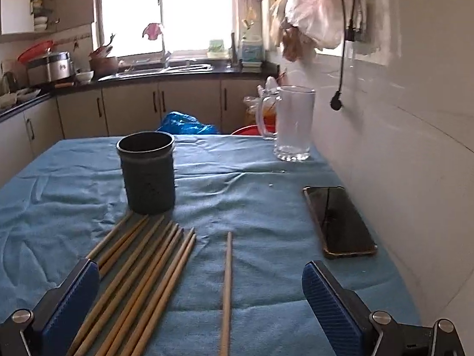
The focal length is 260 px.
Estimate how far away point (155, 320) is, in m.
0.223
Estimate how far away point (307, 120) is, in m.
0.487
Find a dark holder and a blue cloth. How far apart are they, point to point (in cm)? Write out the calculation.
Dark holder: at (145, 153), depth ≈ 32.7 cm
Blue cloth: at (25, 240), depth ≈ 32.0 cm
Gap across the image ≈ 22.7 cm
Depth gap = 32.7 - 32.0 = 0.7 cm
Total distance = √(gap across the image² + depth gap²) = √(22.7² + 0.7²) = 22.7 cm
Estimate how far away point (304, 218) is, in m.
0.360
